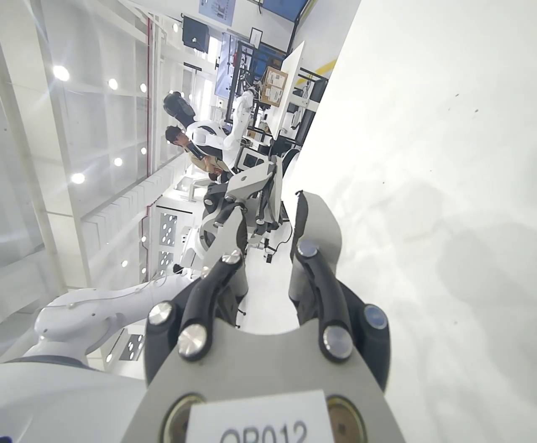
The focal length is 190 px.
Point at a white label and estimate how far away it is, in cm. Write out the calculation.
Location: (288, 417)
Edge pixels: (189, 416), (328, 416)
Size in pixels = 328 - 189 = 139 px
True size ≈ 3.2 cm
Distance = focal length · true size / size in pixels = 190 · 3.2 / 139 = 4.4 cm
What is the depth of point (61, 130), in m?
2.685
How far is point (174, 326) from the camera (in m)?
0.066
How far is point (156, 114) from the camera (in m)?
4.396
